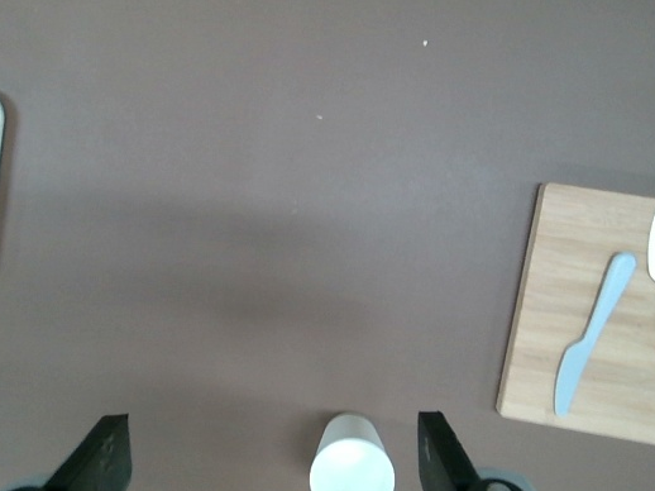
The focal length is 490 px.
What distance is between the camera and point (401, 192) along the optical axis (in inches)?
19.65

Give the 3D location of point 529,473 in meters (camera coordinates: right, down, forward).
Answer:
(0.210, 0.239, 0.518)

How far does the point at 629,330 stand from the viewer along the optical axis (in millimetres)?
489

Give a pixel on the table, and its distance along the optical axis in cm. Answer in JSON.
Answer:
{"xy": [272, 437], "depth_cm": 52.5}

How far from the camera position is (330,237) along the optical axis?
505 mm

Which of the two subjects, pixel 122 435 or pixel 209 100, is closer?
pixel 122 435

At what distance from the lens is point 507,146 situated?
19.38 inches

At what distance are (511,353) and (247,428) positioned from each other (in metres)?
0.286

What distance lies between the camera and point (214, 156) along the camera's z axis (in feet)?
1.648

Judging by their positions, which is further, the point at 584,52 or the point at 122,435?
the point at 584,52

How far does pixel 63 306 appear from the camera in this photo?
52.1 centimetres

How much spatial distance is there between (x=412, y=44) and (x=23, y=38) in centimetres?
40.7

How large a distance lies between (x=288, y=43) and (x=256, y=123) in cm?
8.6

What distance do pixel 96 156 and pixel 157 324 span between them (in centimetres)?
19.0

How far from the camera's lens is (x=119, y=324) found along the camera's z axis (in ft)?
1.707

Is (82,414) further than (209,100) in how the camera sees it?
Yes

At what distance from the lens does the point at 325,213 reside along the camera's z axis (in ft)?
1.652

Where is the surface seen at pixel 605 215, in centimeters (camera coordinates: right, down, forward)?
(26.8, -2.9, 48.2)
